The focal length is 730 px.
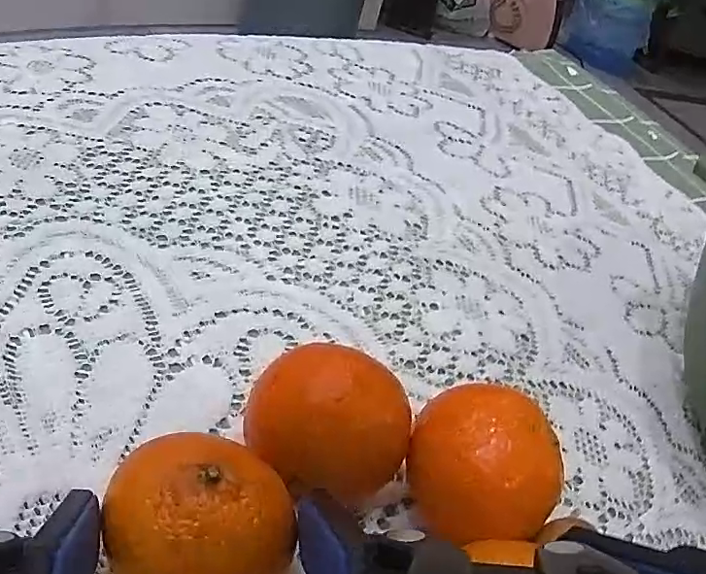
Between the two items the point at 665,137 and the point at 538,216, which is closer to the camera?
the point at 538,216

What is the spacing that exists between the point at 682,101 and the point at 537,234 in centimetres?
238.5

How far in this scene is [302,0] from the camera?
4.556ft

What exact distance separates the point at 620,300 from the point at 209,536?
0.255 metres

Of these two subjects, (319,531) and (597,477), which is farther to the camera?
(597,477)

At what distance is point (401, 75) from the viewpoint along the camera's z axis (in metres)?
0.468

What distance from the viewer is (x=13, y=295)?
22.1 centimetres

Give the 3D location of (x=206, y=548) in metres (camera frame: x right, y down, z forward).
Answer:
(-0.028, 0.052, 0.136)

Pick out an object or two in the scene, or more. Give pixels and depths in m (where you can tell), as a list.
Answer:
- stem dimple [210, 477]: 0.145 m
- lace tablecloth [107, 191]

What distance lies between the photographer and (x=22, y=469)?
0.568 ft

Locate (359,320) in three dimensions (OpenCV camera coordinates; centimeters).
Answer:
(0.3, 1.2, 26.3)

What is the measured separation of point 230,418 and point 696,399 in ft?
0.607

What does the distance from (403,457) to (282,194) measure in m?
0.157

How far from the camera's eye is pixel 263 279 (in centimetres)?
26.5

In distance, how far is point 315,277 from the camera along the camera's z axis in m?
0.276

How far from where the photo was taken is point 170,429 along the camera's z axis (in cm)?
20.0

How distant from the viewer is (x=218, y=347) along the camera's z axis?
232 millimetres

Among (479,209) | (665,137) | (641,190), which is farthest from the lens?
(665,137)
